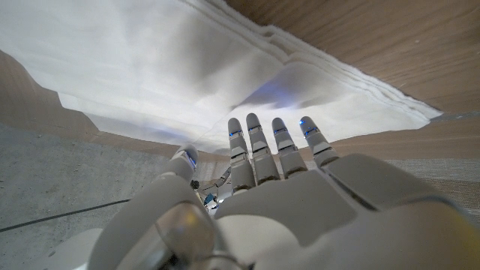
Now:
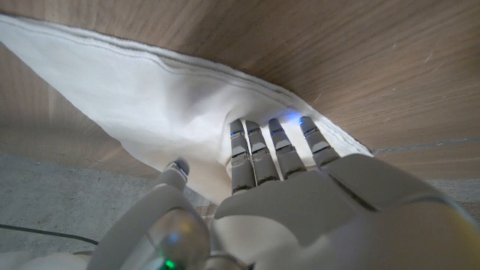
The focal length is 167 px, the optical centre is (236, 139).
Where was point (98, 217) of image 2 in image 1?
[103, 188]
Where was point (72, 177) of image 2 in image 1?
[75, 150]
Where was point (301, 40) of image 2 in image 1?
out of view
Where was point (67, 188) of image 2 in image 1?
[70, 161]
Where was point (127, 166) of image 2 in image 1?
[127, 141]
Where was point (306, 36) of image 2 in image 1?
out of view
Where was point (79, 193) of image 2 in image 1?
[83, 165]
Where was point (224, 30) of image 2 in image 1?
out of view
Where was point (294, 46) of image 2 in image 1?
out of view
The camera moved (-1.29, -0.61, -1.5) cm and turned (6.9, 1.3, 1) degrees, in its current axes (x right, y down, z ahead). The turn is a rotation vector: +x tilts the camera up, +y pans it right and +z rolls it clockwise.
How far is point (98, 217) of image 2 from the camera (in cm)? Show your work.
In image 1: (103, 188)
Lens distortion: small, but non-square pixels can throw off triangulation
Estimated depth ≈ 69.0 cm
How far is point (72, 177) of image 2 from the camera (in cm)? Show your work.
In image 1: (75, 150)
Lens distortion: small
Without the rotation = (75, 150) rotated by (-6.9, -1.3, -1) degrees = (65, 174)
Parallax in x = 65 - 72 = -7 px, too small to triangulate
Estimated depth ≈ 65.8 cm
